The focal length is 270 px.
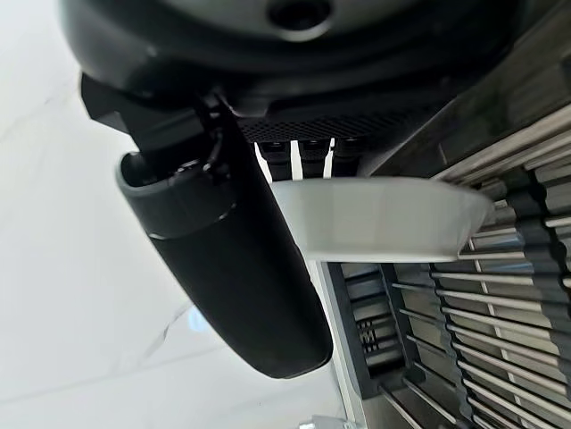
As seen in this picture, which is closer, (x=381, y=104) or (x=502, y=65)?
(x=381, y=104)

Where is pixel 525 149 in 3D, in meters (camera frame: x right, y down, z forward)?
(0.113, -0.034, 0.124)

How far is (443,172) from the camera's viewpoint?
0.525 ft

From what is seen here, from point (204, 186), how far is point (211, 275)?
0.068 feet

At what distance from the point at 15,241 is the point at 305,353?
595mm

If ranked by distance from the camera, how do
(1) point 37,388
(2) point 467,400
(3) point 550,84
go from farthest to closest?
(1) point 37,388 > (2) point 467,400 > (3) point 550,84

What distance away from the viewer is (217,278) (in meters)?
0.06

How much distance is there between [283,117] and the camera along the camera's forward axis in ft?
0.21

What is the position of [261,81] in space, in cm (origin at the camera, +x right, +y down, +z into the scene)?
(-0.4, -2.6, 4.9)

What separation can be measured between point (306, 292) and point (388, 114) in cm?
4.8

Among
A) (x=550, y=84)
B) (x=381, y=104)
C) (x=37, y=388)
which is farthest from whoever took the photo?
(x=37, y=388)

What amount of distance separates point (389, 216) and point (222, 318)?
76 millimetres

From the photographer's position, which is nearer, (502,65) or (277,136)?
(277,136)

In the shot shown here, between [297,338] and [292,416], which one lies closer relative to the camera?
[297,338]

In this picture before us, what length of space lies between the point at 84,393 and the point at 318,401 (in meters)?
0.38

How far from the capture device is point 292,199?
11.5 centimetres

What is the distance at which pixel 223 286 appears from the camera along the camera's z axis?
6.2cm

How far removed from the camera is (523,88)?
0.11 metres

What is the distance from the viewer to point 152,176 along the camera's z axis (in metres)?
0.05

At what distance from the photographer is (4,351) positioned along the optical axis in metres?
0.43

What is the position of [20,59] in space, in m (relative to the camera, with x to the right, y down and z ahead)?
(-0.477, -0.294, 0.477)

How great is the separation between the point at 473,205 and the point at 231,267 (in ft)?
0.35

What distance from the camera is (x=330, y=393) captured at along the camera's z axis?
17.45 inches
